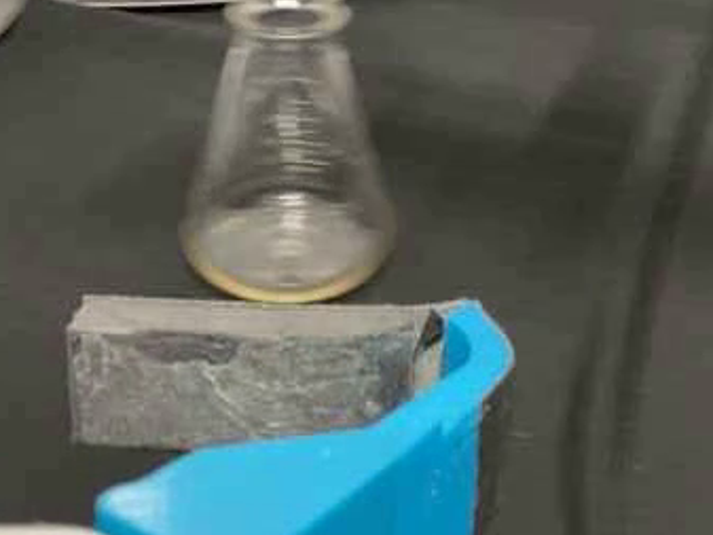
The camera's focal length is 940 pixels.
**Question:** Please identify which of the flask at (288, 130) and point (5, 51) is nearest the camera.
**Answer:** flask at (288, 130)

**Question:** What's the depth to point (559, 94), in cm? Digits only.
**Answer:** 51.2

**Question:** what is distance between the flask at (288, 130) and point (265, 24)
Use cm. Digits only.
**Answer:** 3.8

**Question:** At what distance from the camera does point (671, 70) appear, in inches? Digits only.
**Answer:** 21.2

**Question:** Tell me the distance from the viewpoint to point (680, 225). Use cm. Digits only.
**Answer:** 41.1

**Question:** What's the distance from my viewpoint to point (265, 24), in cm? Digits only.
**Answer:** 31.9

